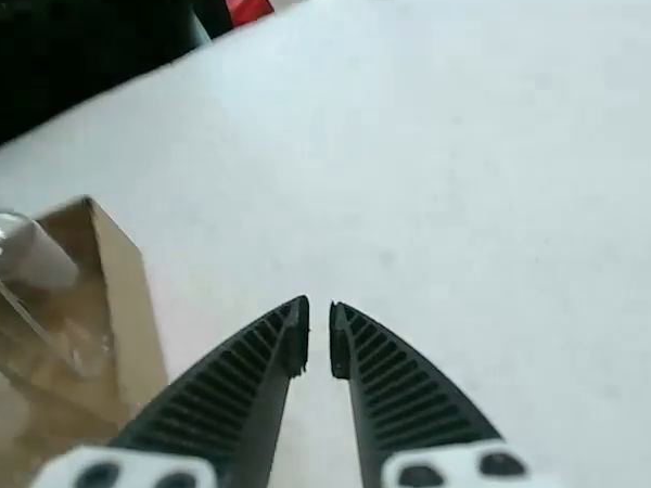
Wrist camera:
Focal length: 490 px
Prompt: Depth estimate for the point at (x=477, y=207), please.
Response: 24.6 centimetres

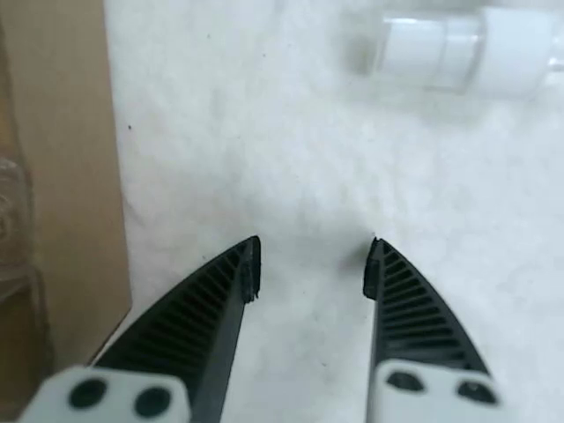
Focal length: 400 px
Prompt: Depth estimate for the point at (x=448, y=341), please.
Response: 8.6 centimetres

